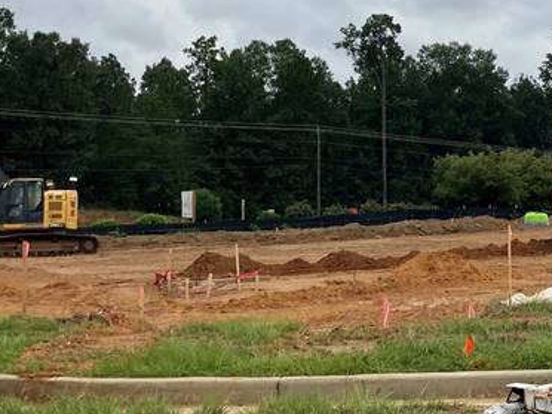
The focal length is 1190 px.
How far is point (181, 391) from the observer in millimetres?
9592

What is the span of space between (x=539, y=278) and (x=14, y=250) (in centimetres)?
2073

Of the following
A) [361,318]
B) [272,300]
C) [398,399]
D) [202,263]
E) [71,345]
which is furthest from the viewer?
[202,263]

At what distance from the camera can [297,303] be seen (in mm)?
20662

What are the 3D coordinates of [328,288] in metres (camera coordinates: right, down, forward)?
(1.06, 1.62, 23.66)

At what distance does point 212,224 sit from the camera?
52.8 meters

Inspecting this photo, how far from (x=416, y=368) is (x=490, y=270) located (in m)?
18.7

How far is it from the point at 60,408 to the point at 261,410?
145cm

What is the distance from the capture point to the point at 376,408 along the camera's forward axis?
28.0 feet

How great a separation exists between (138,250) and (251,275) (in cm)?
1561

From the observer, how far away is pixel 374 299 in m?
20.9

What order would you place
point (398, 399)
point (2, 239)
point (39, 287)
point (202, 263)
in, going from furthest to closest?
point (2, 239), point (202, 263), point (39, 287), point (398, 399)

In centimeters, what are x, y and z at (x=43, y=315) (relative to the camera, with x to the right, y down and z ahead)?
(-351, 166, 1909)

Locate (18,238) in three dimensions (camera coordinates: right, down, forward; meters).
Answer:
(-8.32, 1.02, 40.91)

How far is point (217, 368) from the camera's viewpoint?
401 inches

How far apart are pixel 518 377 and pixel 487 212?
54779mm

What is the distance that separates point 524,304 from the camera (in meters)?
14.6

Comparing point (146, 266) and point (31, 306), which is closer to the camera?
point (31, 306)

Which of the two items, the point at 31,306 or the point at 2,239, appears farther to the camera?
the point at 2,239

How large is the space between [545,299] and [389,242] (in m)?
32.2

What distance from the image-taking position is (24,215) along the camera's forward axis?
4123cm

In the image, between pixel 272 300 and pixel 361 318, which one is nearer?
pixel 361 318

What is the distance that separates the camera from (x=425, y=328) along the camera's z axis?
1264cm
